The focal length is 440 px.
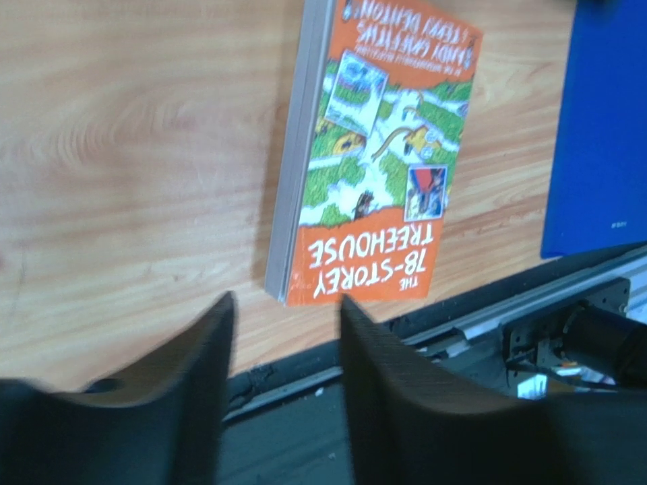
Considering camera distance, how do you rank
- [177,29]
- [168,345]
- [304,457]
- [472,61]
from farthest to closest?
[304,457]
[472,61]
[177,29]
[168,345]

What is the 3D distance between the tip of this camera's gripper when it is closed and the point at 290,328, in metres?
0.18

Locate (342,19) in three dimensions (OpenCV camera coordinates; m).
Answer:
(0.010, -0.124, 0.246)

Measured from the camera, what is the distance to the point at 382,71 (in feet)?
0.89

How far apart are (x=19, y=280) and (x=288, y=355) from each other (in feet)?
0.60

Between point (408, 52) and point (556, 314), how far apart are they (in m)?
0.33

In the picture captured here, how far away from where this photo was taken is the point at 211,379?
3.72 inches

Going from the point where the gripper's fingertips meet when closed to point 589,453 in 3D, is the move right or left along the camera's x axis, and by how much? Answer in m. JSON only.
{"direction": "right", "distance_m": 0.032}

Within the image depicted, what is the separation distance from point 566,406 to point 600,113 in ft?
1.62

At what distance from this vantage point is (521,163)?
0.40m

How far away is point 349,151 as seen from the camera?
10.77 inches

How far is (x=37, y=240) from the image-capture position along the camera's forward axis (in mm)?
223

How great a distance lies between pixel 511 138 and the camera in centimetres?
39.0

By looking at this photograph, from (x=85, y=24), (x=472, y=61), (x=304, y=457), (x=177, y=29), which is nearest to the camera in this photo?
(x=85, y=24)

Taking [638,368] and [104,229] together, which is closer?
[104,229]

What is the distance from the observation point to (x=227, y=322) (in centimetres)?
11.8

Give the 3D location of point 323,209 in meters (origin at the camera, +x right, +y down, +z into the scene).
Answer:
(0.000, -0.020, 0.275)

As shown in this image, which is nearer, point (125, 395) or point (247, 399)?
point (125, 395)

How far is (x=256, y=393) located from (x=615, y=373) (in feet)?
1.11

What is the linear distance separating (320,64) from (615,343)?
0.39 meters

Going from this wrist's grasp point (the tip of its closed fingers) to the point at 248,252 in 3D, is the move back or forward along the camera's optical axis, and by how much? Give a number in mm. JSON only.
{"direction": "forward", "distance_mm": 140}

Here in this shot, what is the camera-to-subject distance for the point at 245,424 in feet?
1.03

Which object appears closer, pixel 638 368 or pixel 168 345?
pixel 168 345

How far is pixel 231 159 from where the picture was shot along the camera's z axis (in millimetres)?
268

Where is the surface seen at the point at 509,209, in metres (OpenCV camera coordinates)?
(0.168, -0.030, 0.411)

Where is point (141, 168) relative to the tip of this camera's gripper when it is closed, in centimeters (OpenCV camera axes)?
(-9.1, -6.3, 9.4)

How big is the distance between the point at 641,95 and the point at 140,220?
49.1 centimetres
